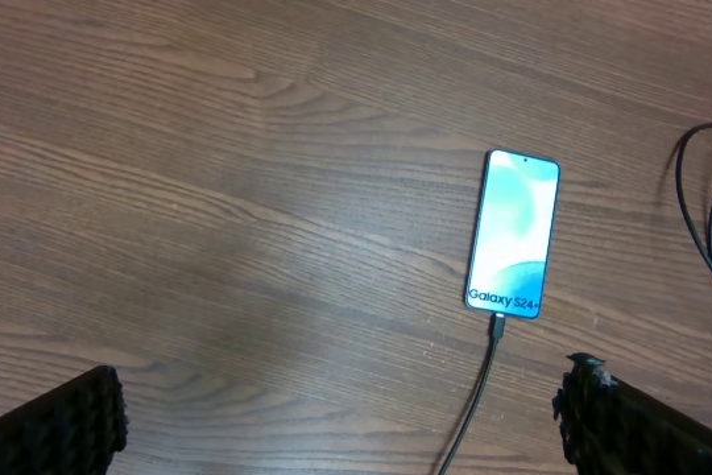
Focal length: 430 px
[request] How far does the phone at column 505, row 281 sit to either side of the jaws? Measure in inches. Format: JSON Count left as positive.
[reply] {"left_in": -6.7}
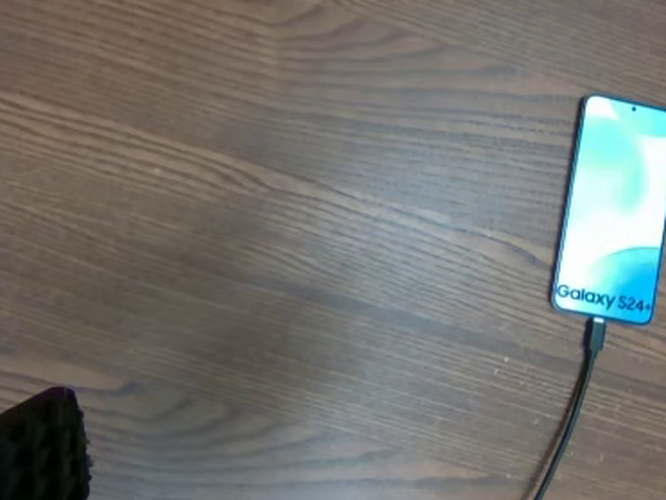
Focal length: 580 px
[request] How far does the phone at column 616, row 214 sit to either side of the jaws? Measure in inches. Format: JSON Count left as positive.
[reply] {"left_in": -7.1}
